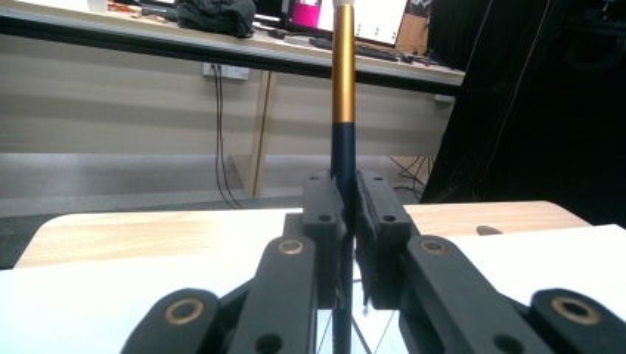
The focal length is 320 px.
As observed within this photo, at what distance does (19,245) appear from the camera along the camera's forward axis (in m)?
1.103

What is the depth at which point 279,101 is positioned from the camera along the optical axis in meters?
1.426

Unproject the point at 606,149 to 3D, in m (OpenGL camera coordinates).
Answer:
(0.986, 0.091, -1.072)

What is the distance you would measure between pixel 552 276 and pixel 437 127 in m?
1.642

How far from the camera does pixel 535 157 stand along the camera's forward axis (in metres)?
1.298

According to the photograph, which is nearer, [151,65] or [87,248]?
[87,248]

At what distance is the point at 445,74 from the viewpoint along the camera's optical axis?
65.67 inches

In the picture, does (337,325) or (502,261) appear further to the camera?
(502,261)

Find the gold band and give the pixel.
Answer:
(344, 67)

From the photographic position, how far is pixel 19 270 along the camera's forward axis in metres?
0.240

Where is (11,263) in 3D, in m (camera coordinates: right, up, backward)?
(-0.983, -0.282, -1.035)

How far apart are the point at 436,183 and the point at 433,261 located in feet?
5.064

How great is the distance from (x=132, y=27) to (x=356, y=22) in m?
1.076

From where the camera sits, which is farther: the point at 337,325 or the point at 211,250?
the point at 211,250

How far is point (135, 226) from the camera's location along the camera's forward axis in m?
0.339

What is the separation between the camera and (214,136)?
136.3 cm

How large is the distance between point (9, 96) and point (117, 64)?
33.9 cm

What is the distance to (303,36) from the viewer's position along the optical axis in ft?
5.232
